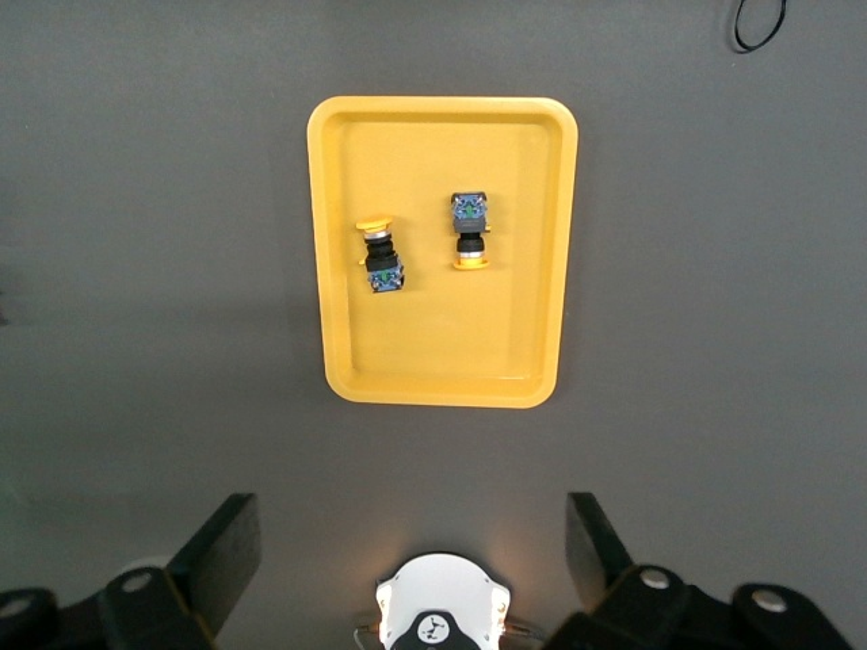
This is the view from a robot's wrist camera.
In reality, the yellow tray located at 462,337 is 26.4 centimetres wide.
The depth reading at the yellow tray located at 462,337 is 61.4 centimetres.
